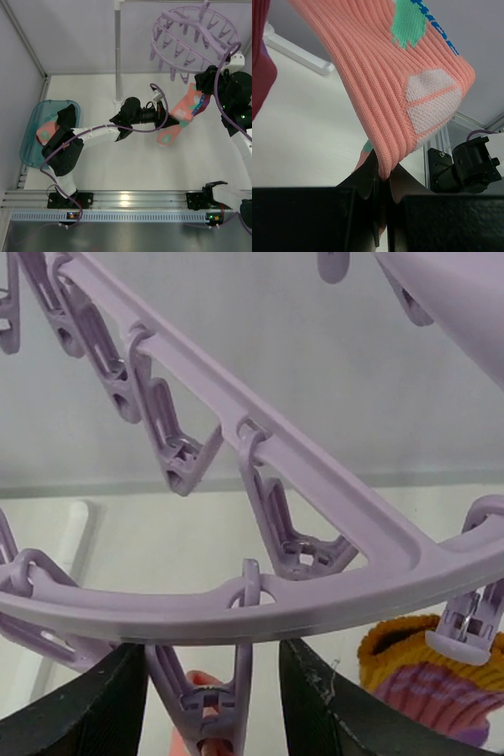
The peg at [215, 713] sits 2.0 cm from the gripper's fingertips.
